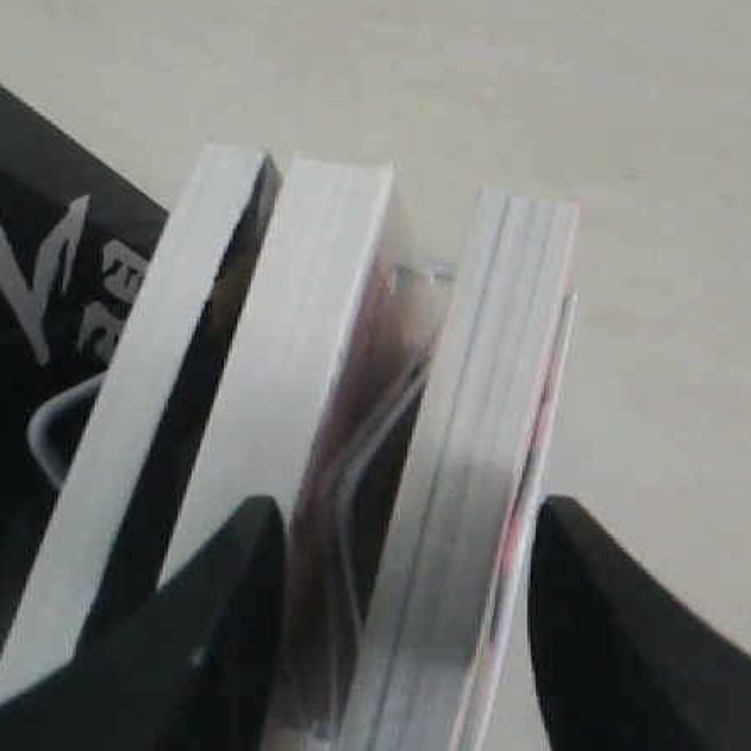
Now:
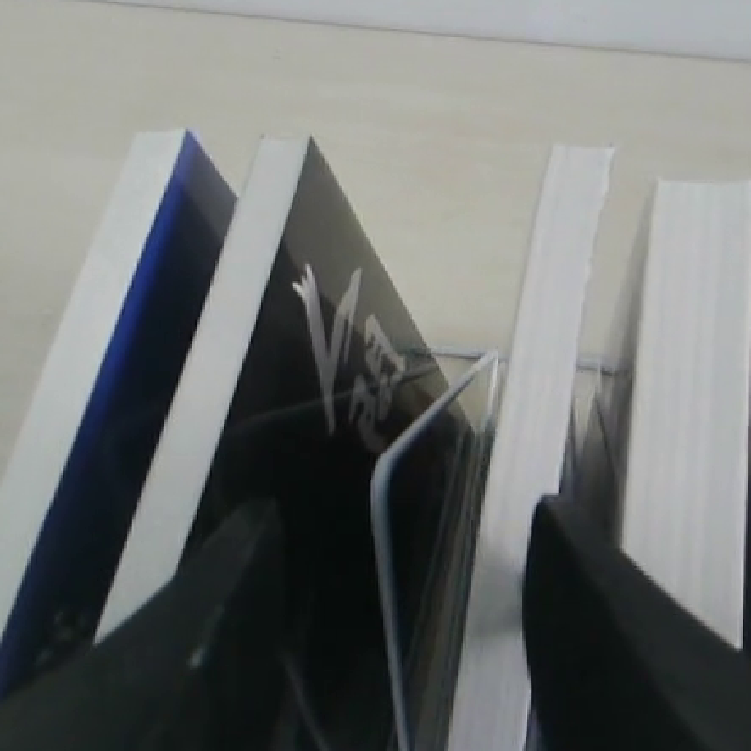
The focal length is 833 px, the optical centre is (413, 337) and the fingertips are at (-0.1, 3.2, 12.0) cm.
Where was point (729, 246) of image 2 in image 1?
[345, 238]
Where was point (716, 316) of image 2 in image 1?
[313, 314]
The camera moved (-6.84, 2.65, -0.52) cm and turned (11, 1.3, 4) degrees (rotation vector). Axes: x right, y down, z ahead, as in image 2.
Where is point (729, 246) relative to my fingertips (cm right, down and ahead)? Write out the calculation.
Match in image 1: (345, 238)
Lens distortion: small
Corrected for the turn = (345, 238) rotated by (-11, -1.3, -4) degrees = (325, 404)
Shift in x = 325 - 729 = -404 px
Pixels from centre = 325 - 413 = -88 px
Depth = (focal length * move right - pixels from centre * move ahead) / shift = (833 * (-6.84) - (-88) * (-0.52)) / (-404) = (-5697.72 - 45.76) / (-404) = -5743.48 / (-404) = 14.2 cm
Right of the camera = (x - centre x) * depth / focal length = (729 - 413) * 14.2 / 833 = 5.4 cm
Down from the camera = (y - centre y) * depth / focal length = (246 - 337) * 14.2 / 833 = -1.6 cm
From the fingertips = (right, down, depth) - fingertips = (5.4, -1.6, 14.2) - (-0.1, 3.2, 12.0) = (5.5, -4.8, 2.2) cm
Between the fingers? no
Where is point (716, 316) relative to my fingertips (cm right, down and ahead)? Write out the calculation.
Match in image 1: (313, 314)
Lens distortion: small
Corrected for the turn = (313, 314) rotated by (-11, -1.3, -4) degrees = (296, 483)
Shift in x = 296 - 716 = -420 px
Pixels from centre = 296 - 413 = -117 px
Depth = (focal length * move right - pixels from centre * move ahead) / shift = (833 * (-6.84) - (-117) * (-0.52)) / (-420) = (-5697.72 - 60.84) / (-420) = -5758.56 / (-420) = 13.7 cm
Right of the camera = (x - centre x) * depth / focal length = (716 - 413) * 13.7 / 833 = 5.0 cm
Down from the camera = (y - centre y) * depth / focal length = (316 - 337) * 13.7 / 833 = -0.3 cm
From the fingertips = (right, down, depth) - fingertips = (5.0, -0.3, 13.7) - (-0.1, 3.2, 12.0) = (5.1, -3.5, 1.7) cm
Between the fingers? no
